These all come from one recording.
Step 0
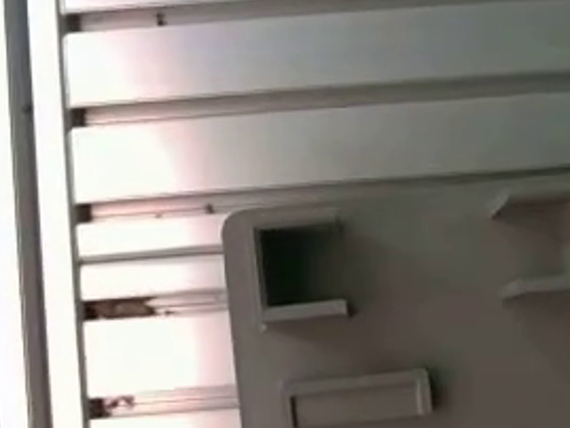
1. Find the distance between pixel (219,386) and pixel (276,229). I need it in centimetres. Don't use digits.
Seven centimetres.
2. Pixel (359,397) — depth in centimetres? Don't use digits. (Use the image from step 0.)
Thirty-two centimetres.
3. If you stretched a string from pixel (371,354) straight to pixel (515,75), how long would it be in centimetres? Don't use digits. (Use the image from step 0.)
Thirteen centimetres.
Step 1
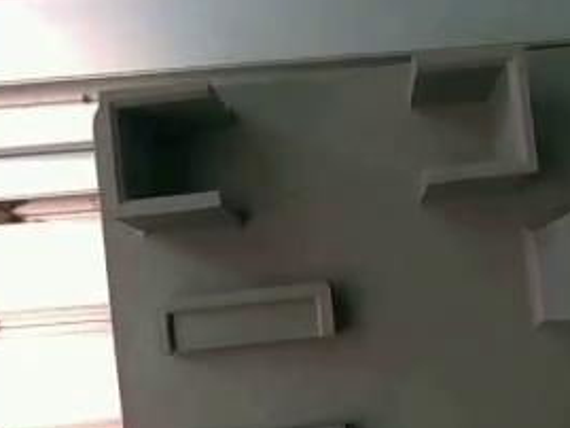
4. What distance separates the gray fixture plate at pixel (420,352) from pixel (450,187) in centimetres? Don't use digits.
Six centimetres.
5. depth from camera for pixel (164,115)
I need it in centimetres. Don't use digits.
Twenty-seven centimetres.
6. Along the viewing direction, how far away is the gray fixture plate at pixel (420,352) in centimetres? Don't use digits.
Twenty-seven centimetres.
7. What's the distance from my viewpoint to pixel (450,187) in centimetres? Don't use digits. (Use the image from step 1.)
Twenty-six centimetres.
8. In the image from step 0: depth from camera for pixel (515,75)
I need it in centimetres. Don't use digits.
Thirty-four centimetres.
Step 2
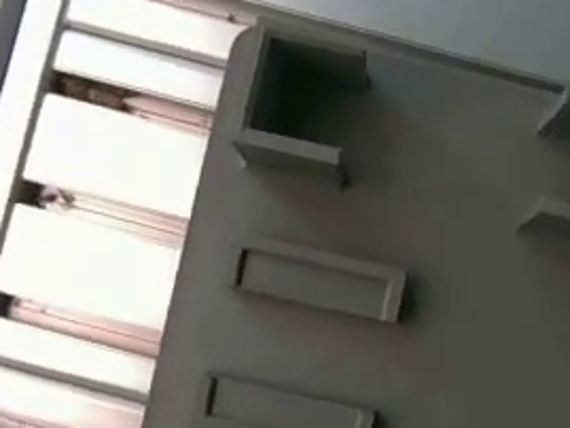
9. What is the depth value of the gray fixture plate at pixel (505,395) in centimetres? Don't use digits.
Twenty-seven centimetres.
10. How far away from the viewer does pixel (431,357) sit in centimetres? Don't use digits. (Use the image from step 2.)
Twenty-seven centimetres.
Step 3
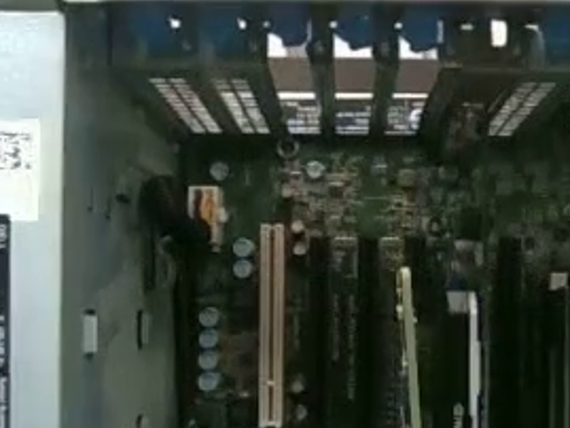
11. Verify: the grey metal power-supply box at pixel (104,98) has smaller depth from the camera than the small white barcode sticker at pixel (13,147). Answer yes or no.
No.
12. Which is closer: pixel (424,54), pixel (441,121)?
Pixel (424,54).
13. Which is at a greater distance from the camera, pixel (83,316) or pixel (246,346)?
Pixel (246,346).
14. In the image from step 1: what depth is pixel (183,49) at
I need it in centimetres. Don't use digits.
Thirty centimetres.
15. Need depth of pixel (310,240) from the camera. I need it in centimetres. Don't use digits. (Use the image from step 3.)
Thirty-six centimetres.
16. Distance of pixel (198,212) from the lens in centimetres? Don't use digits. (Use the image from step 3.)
Thirty-five centimetres.
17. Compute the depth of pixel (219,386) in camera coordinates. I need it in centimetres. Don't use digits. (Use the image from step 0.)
Thirty-four centimetres.
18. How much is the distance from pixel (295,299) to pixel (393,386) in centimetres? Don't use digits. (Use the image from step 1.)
Four centimetres.
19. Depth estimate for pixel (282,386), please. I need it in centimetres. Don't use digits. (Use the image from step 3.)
Thirty-five centimetres.
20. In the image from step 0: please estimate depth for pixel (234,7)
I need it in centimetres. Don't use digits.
Thirty-six centimetres.
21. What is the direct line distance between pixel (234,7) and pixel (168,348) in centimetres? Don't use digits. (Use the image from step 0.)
Fourteen centimetres.
